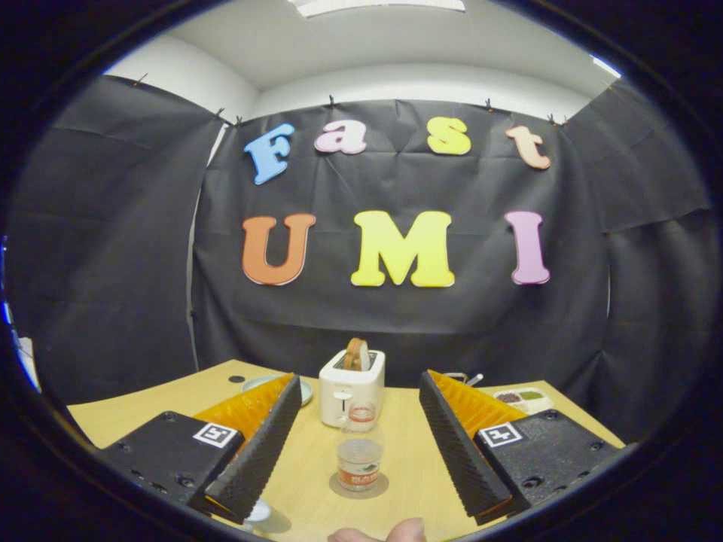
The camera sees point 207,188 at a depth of 105.4 centimeters.
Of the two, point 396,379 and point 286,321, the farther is point 286,321.
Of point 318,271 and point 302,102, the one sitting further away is point 302,102.
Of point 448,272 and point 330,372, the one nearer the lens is point 330,372.
